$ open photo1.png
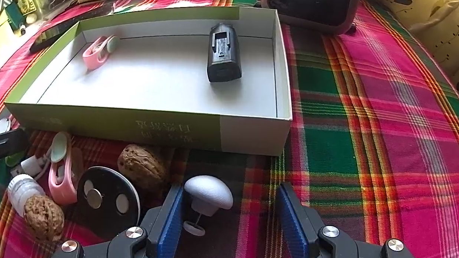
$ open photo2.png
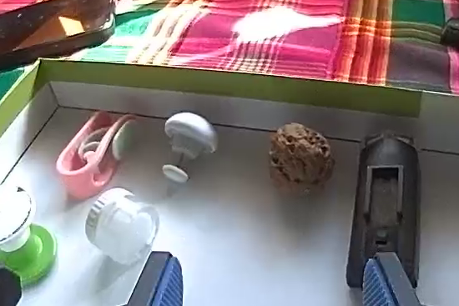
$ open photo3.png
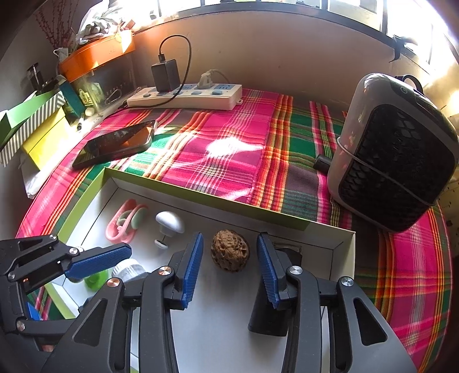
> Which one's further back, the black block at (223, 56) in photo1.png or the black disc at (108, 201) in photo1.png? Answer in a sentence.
Between the black block at (223, 56) in photo1.png and the black disc at (108, 201) in photo1.png, the more distant from the lens is the black block.
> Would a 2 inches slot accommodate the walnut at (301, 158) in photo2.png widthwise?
Yep
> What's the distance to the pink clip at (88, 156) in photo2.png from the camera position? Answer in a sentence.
Judging by eye, the pink clip at (88, 156) in photo2.png is 9.1 inches from the camera.
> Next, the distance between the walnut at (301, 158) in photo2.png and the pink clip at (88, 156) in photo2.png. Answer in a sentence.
A string stretched from the walnut at (301, 158) in photo2.png to the pink clip at (88, 156) in photo2.png would measure 4.0 inches.
